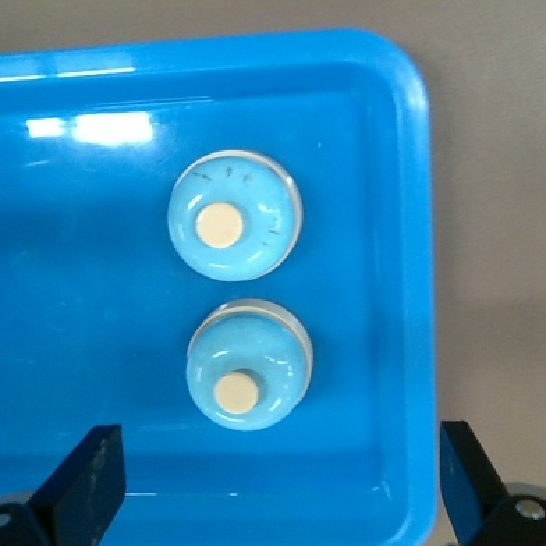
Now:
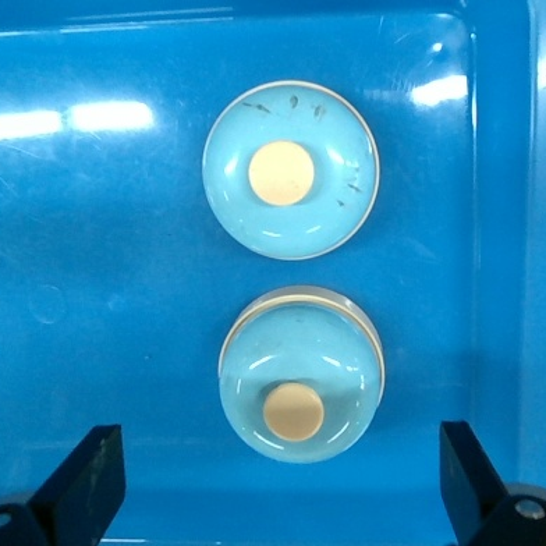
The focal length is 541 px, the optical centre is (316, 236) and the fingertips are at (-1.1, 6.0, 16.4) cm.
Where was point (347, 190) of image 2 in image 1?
[269, 234]
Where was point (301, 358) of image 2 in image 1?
[242, 354]
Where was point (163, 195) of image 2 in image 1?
[143, 234]
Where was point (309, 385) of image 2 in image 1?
[248, 373]
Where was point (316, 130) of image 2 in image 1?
[245, 192]
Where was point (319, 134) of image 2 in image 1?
[247, 195]
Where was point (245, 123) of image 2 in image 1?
[194, 188]
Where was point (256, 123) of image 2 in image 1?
[202, 188]
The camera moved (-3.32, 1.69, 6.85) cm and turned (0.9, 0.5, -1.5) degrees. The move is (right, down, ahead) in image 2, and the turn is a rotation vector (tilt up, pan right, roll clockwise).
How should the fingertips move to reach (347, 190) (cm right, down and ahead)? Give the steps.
Match in image 1: (269, 234)
Lens distortion: small
Without the rotation = (269, 234) rotated by (-0.9, -0.5, 1.5) degrees = (264, 241)
Shift in x = 264 − 347 = -83 px
Pixels from centre = 264 − 316 = -52 px
Depth = (focal length × move right − pixels from centre × move ahead) ÷ shift = (541 × (-3.32) − (-52) × 6.85) ÷ (-83) = (-1796.12 − (-356.2)) ÷ (-83) = -1439.92 ÷ (-83) = 17.3 cm
Right of the camera = (x − centre x) × depth ÷ focal length = (347 − 316) × 17.3 ÷ 541 = 1.0 cm
Down from the camera = (y − centre y) × depth ÷ focal length = (190 − 236) × 17.3 ÷ 541 = -1.5 cm
From the fingertips = (right, down, depth) − fingertips = (1.0, -1.5, 17.3) − (-1.1, 6.0, 16.4) = (2.1, -7.5, 0.9) cm
Between the fingers? no
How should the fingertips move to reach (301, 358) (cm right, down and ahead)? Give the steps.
Match in image 1: (242, 354)
Lens distortion: small
Without the rotation = (242, 354) rotated by (-0.9, -0.5, 1.5) degrees = (234, 361)
Shift in x = 234 − 301 = -67 px
Pixels from centre = 234 − 316 = -82 px
Depth = (focal length × move right − pixels from centre × move ahead) ÷ shift = (541 × (-3.32) − (-82) × 6.85) ÷ (-67) = (-1796.12 − (-561.7)) ÷ (-67) = -1234.42 ÷ (-67) = 18.4 cm
Right of the camera = (x − centre x) × depth ÷ focal length = (301 − 316) × 18.4 ÷ 541 = -0.5 cm
Down from the camera = (y − centre y) × depth ÷ focal length = (358 − 236) × 18.4 ÷ 541 = 4.1 cm
From the fingertips = (right, down, depth) − fingertips = (-0.5, 4.1, 18.4) − (-1.1, 6.0, 16.4) = (0.6, -1.9, 2.0) cm
Between the fingers? no
